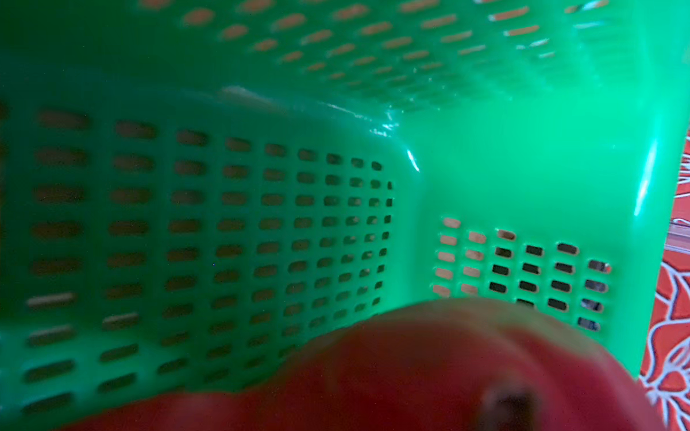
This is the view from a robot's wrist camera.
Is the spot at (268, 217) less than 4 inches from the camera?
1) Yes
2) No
2
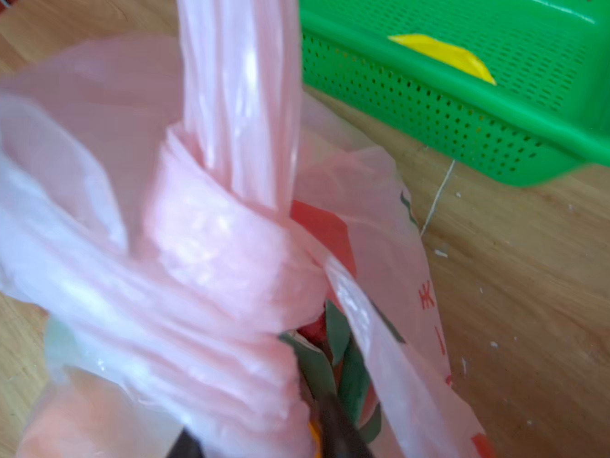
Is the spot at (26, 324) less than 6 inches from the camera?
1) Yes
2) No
2
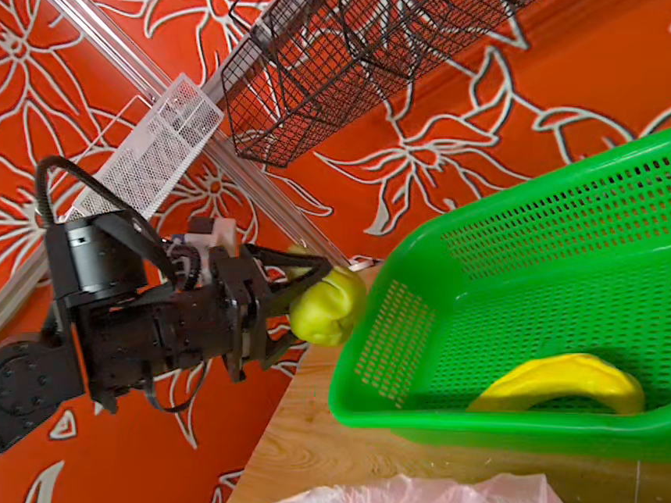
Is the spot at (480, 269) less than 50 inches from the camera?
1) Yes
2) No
1
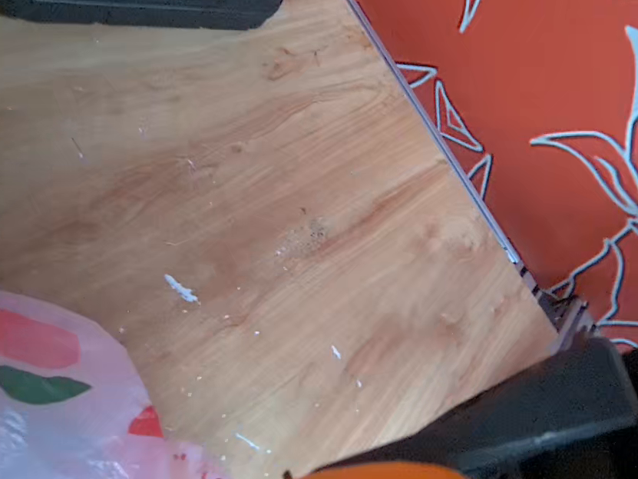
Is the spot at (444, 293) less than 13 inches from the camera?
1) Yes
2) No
2
